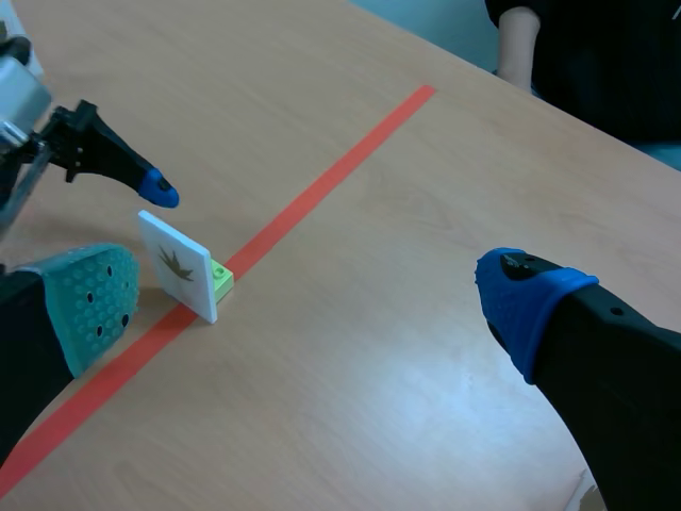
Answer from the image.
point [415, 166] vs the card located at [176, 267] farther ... Point [415, 166]
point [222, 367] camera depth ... 321 mm
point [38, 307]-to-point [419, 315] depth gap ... 287 mm
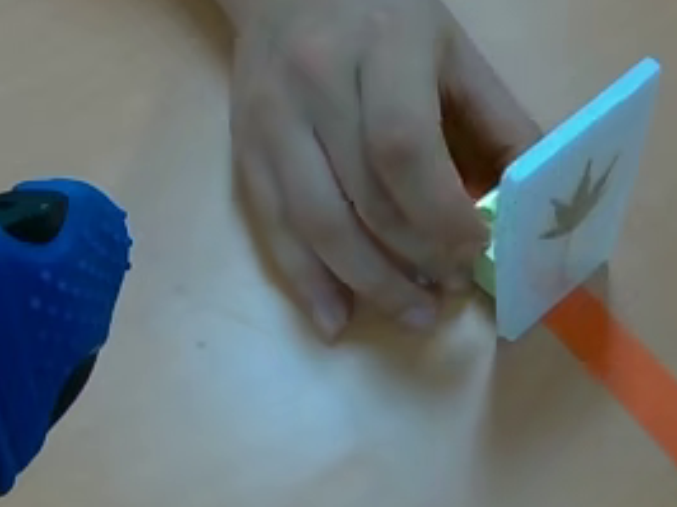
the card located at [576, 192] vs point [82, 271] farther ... The card located at [576, 192]
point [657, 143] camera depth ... 349 mm
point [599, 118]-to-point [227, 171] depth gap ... 98 mm
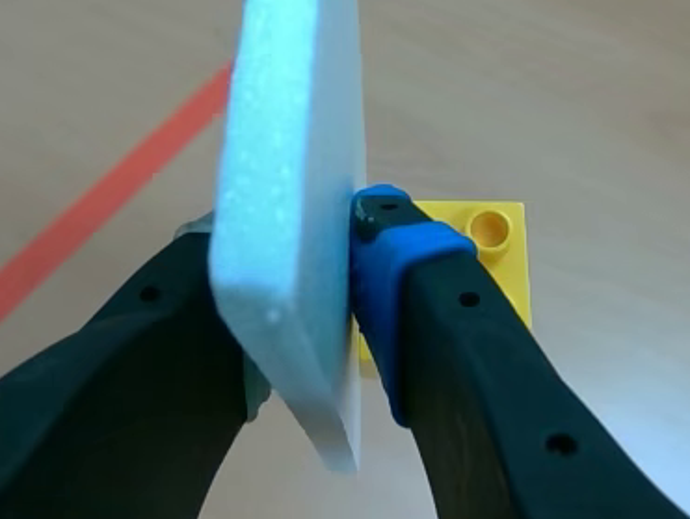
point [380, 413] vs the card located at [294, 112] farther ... Point [380, 413]
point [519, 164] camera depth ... 387 mm
